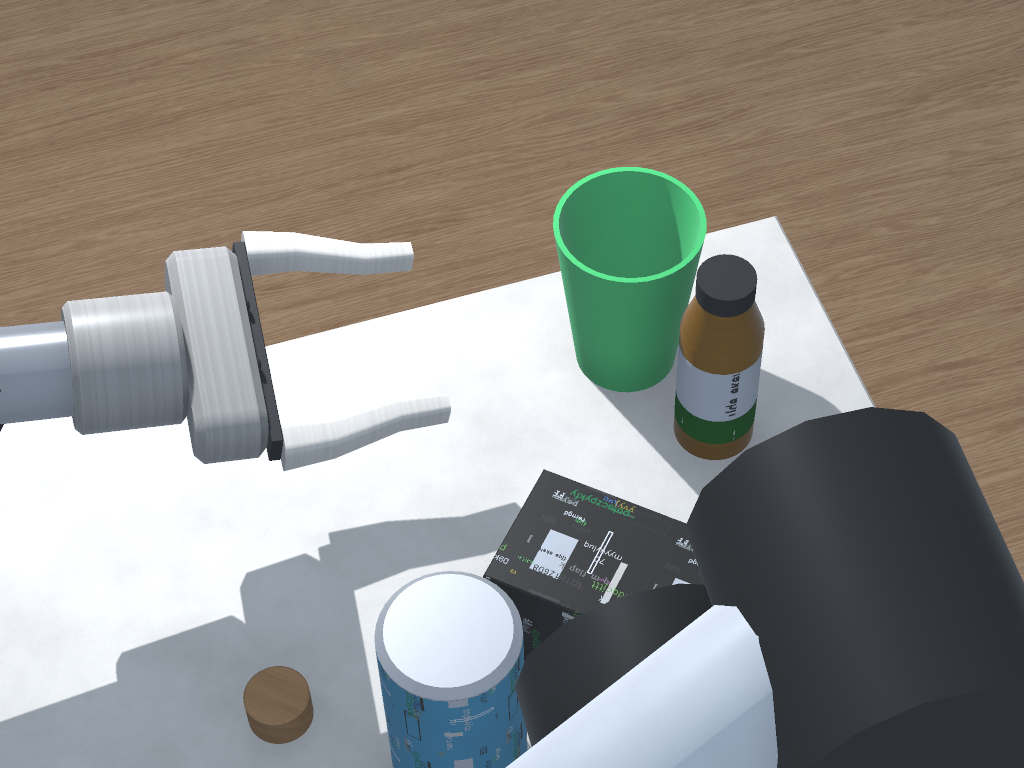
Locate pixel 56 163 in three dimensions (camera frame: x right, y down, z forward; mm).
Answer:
(-512, -248, 2382)

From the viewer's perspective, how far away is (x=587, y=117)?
240.6 centimetres

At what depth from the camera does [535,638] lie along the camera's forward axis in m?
1.028

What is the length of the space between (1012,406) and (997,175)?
1.042 ft

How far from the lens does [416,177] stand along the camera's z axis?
2356 mm

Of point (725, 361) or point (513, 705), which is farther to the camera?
point (725, 361)

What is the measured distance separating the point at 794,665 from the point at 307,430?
342 millimetres

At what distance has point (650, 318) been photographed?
1.103 metres

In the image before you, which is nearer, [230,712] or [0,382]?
[0,382]

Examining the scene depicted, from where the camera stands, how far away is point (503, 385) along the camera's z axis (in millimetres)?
1170

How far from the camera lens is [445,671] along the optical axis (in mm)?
924

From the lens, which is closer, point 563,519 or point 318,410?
point 563,519

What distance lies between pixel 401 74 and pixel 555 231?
139.7 cm

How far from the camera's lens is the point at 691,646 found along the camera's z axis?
0.760 meters

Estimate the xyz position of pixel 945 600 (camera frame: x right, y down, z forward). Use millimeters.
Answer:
(147, 74, 719)

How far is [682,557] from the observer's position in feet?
3.306

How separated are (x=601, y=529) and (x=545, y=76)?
1490 mm
